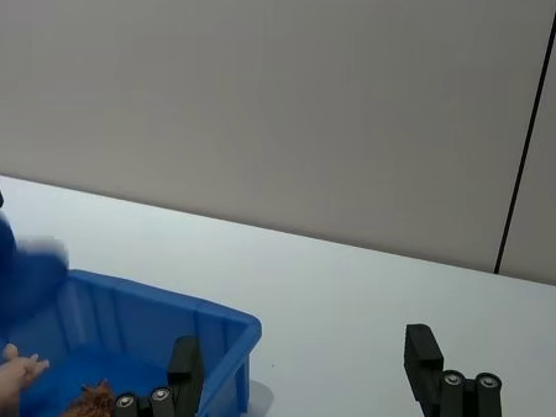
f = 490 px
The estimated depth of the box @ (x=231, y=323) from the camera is 34 cm.
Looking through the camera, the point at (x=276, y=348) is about 41 cm away.
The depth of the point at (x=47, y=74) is 63 cm.
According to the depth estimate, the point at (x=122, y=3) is 55 cm from the camera.
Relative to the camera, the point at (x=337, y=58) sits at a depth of 49 cm.
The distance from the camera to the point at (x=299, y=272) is 51 cm.
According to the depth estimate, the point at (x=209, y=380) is 29 cm from the camera.
